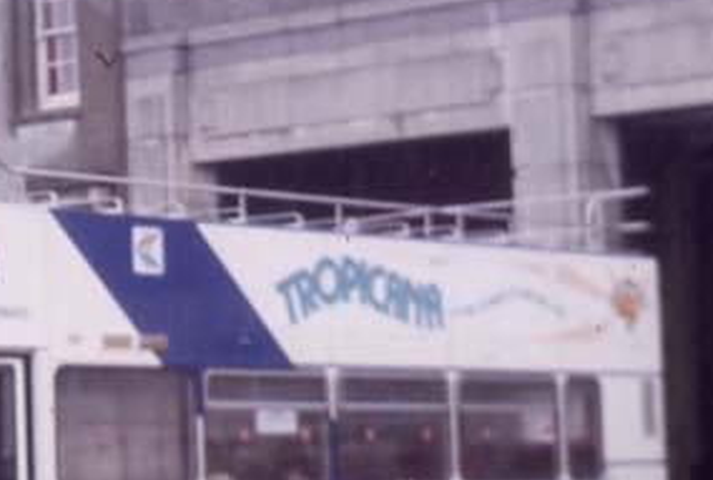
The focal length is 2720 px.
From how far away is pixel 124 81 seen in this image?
31.5 m

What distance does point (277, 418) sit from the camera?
20.3m

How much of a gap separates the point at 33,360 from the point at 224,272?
2249mm

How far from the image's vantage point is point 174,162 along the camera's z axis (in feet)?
103

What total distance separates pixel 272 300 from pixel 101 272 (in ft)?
6.22

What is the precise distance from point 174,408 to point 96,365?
95cm

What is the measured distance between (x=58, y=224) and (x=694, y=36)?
34.0 ft

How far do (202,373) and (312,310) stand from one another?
1378mm

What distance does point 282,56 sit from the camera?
30.3m

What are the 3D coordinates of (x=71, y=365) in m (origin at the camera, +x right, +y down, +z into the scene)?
(-1.93, 0.85, 18.38)

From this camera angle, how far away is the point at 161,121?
31263mm

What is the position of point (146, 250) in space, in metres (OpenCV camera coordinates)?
(-1.48, 0.07, 19.24)

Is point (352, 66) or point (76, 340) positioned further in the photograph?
point (352, 66)

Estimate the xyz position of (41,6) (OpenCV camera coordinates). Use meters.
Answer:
(-3.76, -2.80, 32.43)

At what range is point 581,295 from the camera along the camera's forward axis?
2369 centimetres

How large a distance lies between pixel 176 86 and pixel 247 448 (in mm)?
11681

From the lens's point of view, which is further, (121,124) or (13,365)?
(121,124)

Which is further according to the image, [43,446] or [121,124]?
[121,124]

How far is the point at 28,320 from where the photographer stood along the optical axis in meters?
18.0

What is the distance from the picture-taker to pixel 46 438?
18027 millimetres

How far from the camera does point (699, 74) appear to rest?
88.9ft
